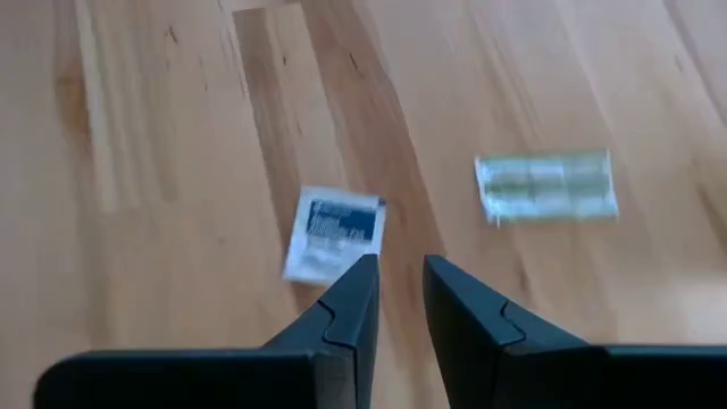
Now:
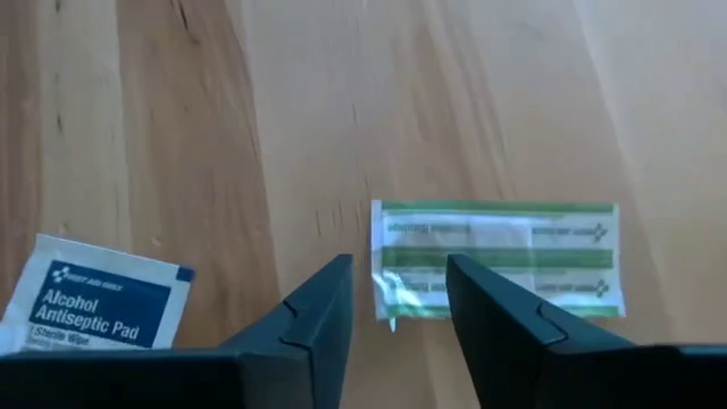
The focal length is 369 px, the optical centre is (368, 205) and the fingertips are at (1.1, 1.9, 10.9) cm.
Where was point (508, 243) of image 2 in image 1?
[550, 177]
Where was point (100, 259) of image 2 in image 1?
[336, 196]
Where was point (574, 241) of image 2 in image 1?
[586, 169]
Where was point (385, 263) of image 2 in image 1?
[487, 190]
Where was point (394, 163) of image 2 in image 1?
[483, 134]
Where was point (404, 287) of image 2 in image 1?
[499, 204]
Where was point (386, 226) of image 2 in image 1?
[484, 171]
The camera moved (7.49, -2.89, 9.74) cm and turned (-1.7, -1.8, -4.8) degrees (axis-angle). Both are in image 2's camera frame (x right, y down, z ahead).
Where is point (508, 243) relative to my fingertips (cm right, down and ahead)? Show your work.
Match in image 1: (550, 177)
Lens distortion: small
Corrected for the turn = (550, 177) rotated by (1.7, 1.8, 4.8) degrees = (567, 182)
Disparity in y = 182 - 243 = -61 px
Pixels from centre = 182 - 205 = -23 px
Depth = (focal length · move down - pixels from centre · move ahead) / disparity = (369 · (-2.89) - (-23) · 9.74) / (-61) = (-1066.41 - (-224.02)) / (-61) = -842.39 / (-61) = 13.8 cm
Right of the camera = (x - centre x) · depth / focal length = (508 - 368) · 13.8 / 369 = 5.2 cm
Down from the camera = (y - centre y) · depth / focal length = (243 - 205) · 13.8 / 369 = 1.4 cm
From the fingertips = (right, down, depth) - fingertips = (5.2, 1.4, 13.8) - (1.1, 1.9, 10.9) = (4.1, -0.5, 2.9) cm
Between the fingers? no
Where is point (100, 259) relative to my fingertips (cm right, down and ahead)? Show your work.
Match in image 1: (336, 196)
Lens distortion: small
Corrected for the turn = (336, 196) rotated by (1.7, 1.8, 4.8) degrees = (349, 183)
Disparity in x = 349 - 100 = 249 px
Pixels from centre = 349 - 368 = -19 px
Depth = (focal length · move right - pixels from centre · move ahead) / disparity = (369 · 7.49 - (-19) · 9.74) / 249 = (2763.81 - (-185.06)) / 249 = 2948.87 / 249 = 11.8 cm
Right of the camera = (x - centre x) · depth / focal length = (100 - 368) · 11.8 / 369 = -8.6 cm
Down from the camera = (y - centre y) · depth / focal length = (259 - 205) · 11.8 / 369 = 1.7 cm
From the fingertips = (right, down, depth) - fingertips = (-8.6, 1.7, 11.8) - (1.1, 1.9, 10.9) = (-9.7, -0.2, 0.9) cm
Between the fingers? no
